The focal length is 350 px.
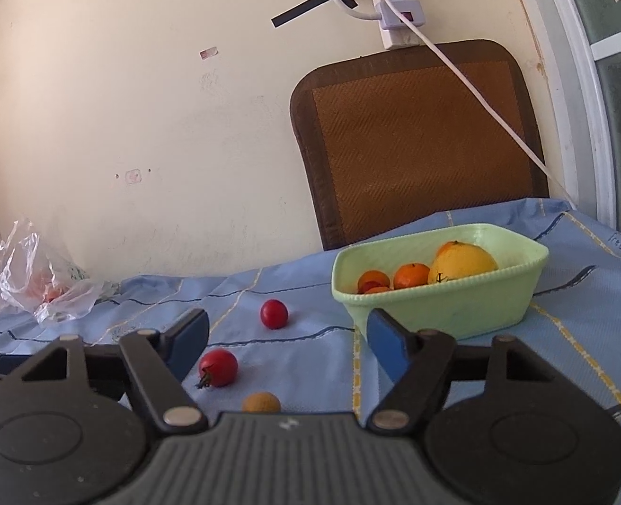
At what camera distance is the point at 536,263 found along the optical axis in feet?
0.692

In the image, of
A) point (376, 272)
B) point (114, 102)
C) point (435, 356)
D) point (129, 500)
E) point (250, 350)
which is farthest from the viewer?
point (114, 102)

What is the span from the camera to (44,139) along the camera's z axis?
0.588 metres

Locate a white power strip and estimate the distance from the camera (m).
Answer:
(394, 4), 0.395 m

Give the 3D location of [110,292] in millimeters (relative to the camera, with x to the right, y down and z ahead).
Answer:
(-356, 75, 558)

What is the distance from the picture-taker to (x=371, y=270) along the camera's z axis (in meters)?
0.384

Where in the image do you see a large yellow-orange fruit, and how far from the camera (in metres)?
(463, 262), 0.255 metres

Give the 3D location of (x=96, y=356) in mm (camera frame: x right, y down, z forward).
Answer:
(-54, 28, 76)

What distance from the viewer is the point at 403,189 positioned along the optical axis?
0.510 m

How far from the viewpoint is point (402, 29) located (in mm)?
428

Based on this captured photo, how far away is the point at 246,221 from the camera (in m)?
0.578

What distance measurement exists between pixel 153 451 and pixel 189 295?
1.683 ft

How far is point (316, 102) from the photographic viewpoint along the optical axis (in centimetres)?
48.4

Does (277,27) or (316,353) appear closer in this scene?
(316,353)

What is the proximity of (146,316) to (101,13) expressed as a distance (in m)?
0.610

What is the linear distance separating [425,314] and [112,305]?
501mm

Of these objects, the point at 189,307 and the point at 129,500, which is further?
the point at 189,307

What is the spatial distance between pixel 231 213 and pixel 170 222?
0.396 ft

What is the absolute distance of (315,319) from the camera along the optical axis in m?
0.341
